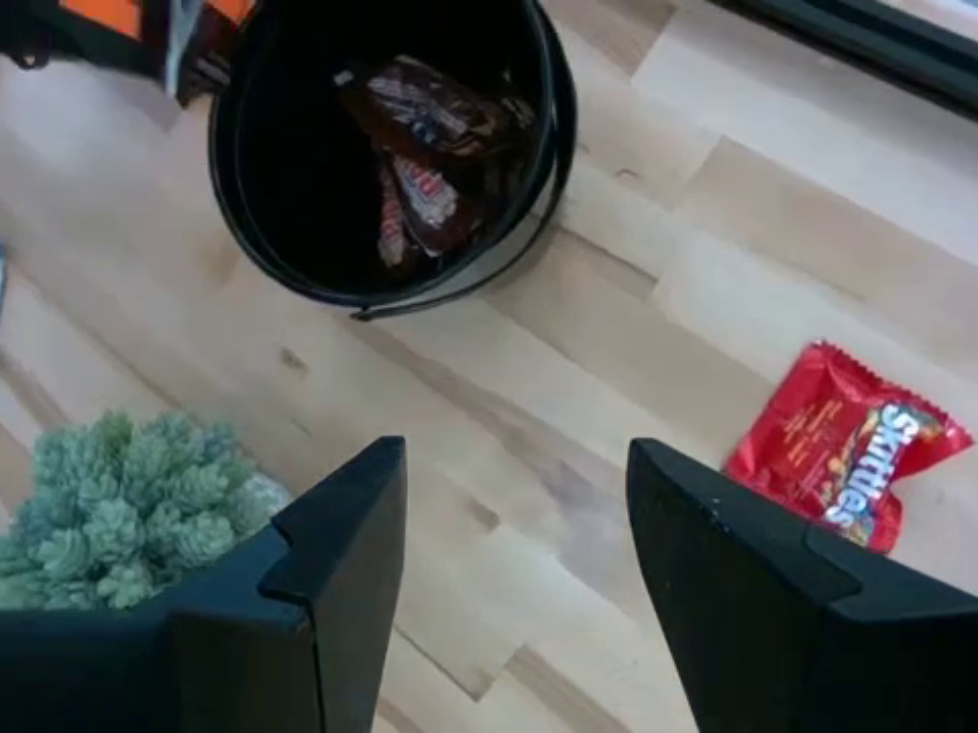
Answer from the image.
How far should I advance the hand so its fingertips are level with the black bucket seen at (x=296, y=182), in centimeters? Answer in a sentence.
To be level with the black bucket seen at (x=296, y=182), the gripper must still advance 23 centimeters.
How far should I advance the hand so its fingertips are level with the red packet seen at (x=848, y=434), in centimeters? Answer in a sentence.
To be level with the red packet seen at (x=848, y=434), the gripper must still advance 16 centimeters.
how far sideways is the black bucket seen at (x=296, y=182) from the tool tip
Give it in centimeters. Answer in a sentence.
Measured left/right from the fingertips, the black bucket seen at (x=296, y=182) sits 9 centimeters to the left.
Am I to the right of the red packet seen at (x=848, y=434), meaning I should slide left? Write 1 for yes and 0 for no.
0
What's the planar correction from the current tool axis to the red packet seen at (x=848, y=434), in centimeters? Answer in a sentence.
The sideways and vertical offset from the gripper's axis to the red packet seen at (x=848, y=434) is 15 centimeters to the right and 7 centimeters down.
